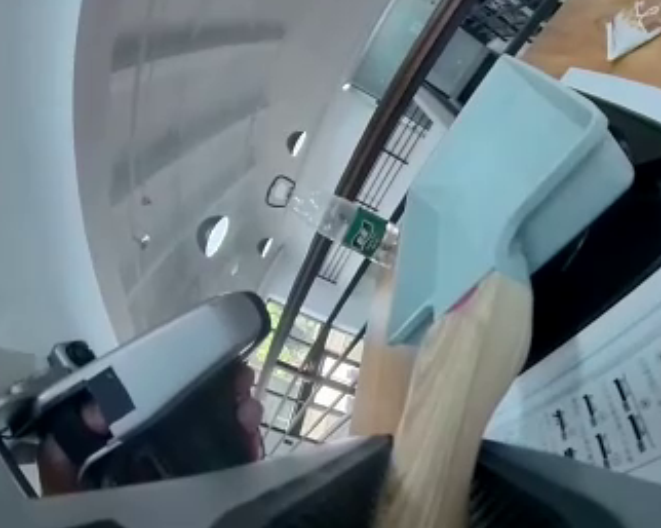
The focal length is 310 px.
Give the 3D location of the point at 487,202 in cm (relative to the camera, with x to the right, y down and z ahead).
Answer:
(10.7, -4.5, 19.4)

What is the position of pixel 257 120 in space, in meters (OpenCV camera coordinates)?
(-1.361, -2.488, 5.396)

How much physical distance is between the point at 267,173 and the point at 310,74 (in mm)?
2068

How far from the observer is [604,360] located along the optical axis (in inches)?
3.30

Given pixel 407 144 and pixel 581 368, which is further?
pixel 407 144

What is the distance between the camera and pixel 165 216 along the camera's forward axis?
4.396 metres

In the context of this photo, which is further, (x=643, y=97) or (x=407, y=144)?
(x=407, y=144)

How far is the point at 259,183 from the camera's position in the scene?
6340mm

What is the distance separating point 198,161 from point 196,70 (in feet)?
4.210

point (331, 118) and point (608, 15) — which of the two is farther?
point (331, 118)

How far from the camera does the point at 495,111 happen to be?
197 millimetres

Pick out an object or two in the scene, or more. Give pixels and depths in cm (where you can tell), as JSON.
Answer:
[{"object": "small packet", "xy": [659, 13]}, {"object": "pan", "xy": [503, 187], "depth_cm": 17.5}]

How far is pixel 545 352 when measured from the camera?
11.8cm

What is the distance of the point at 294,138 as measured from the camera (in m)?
5.759

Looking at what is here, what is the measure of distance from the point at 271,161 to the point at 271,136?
1.651 feet

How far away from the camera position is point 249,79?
4.667m

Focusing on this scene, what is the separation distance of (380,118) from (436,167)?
0.733 m

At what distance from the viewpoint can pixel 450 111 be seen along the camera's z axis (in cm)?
431.1
